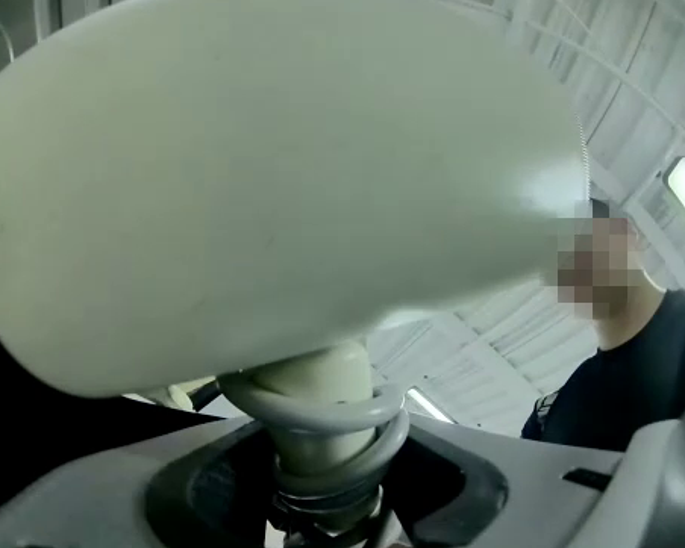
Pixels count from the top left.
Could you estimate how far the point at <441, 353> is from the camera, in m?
about 2.519 m

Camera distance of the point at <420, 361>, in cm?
about 281.0 cm

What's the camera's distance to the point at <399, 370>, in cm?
about 319.3 cm

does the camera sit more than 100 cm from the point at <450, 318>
yes

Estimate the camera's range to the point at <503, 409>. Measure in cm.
about 216.6 cm

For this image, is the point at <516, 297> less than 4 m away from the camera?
yes

